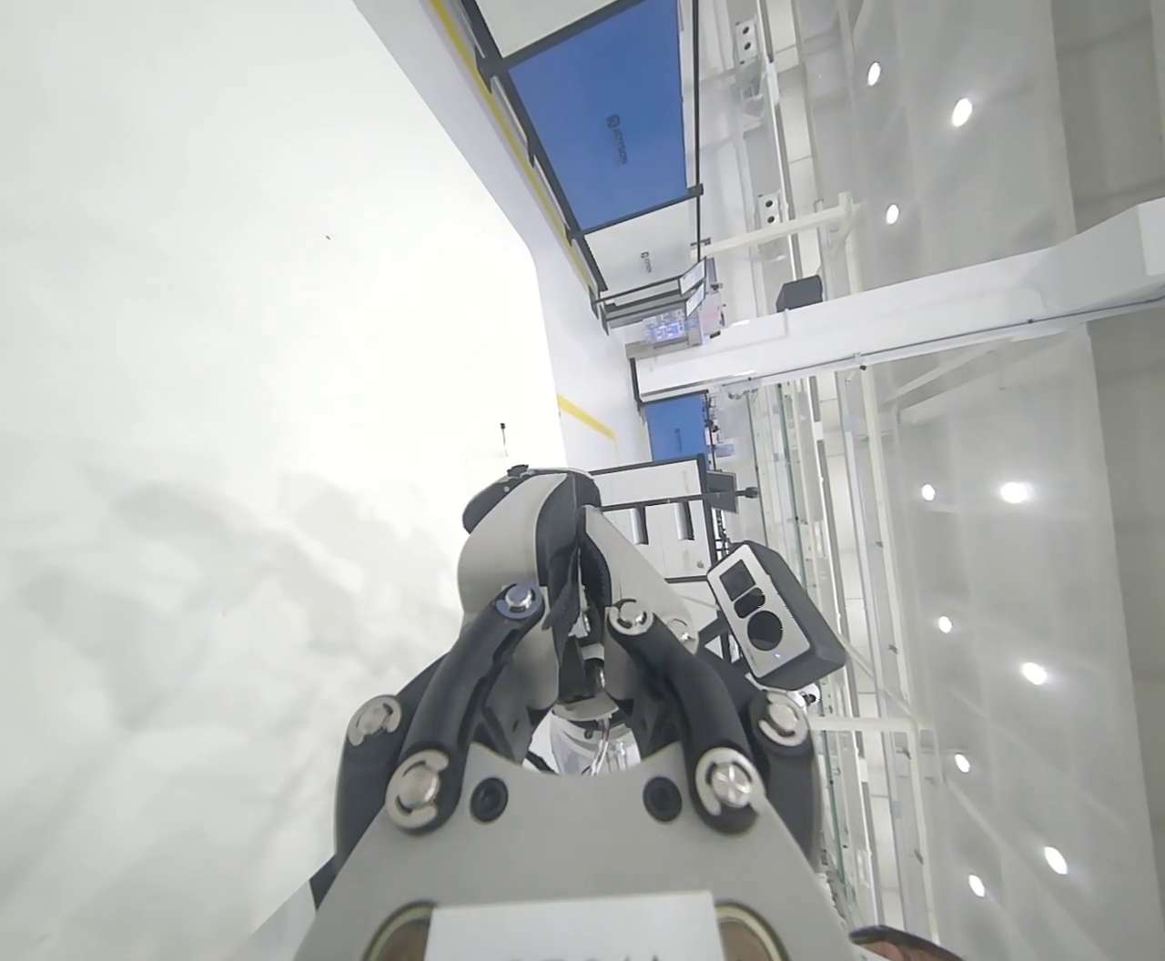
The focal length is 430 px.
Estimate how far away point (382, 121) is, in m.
0.34
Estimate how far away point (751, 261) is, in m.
3.81
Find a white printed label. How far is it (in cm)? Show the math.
Pixel: (649, 925)
Opposite edges: (430, 926), (716, 926)
Span in the image = 716 − 430 = 286 px
Actual span ≈ 3.3 cm
Distance from the camera = focal length × actual span ÷ span in the image = 430 × 3.3 ÷ 286 = 5.0 cm
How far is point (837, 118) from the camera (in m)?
3.43
